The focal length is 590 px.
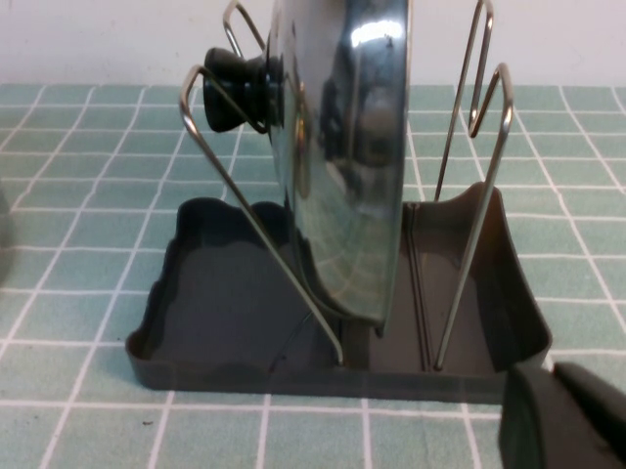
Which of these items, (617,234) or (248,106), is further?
(617,234)

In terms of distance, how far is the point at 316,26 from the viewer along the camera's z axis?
0.182m

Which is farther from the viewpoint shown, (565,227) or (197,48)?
(197,48)

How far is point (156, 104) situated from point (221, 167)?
0.370 m

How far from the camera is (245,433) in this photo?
0.294 m

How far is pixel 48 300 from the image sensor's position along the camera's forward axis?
1.194 feet

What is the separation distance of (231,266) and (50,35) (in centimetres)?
34.6

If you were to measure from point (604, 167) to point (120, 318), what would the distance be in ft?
1.264

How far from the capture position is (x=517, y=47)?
57.8 cm

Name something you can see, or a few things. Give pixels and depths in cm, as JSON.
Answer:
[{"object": "tray", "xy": [215, 293], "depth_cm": 36.8}, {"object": "lid", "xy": [347, 147], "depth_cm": 18.8}]

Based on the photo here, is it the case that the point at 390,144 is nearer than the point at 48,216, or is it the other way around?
the point at 390,144

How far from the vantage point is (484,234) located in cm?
39.4

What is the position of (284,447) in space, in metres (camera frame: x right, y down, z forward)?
(-0.013, 0.097, 0.289)

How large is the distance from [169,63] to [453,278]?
1.202 feet

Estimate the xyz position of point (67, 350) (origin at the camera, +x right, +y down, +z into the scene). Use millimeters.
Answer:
(-136, 58, 334)

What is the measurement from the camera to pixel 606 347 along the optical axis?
33.7 centimetres

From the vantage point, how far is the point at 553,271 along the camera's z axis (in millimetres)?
385

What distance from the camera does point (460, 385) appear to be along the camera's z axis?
301 mm
